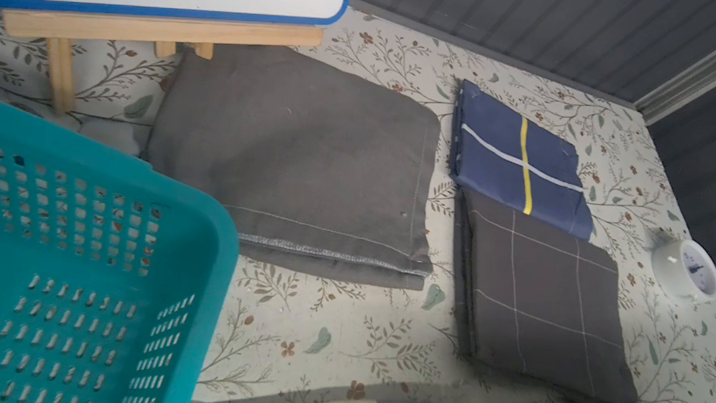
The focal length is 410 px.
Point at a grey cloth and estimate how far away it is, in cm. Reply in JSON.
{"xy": [307, 147], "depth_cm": 36.3}
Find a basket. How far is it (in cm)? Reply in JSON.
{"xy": [4, 276], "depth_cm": 26.9}
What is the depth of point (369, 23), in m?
0.53
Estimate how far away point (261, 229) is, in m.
0.33
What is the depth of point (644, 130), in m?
0.77
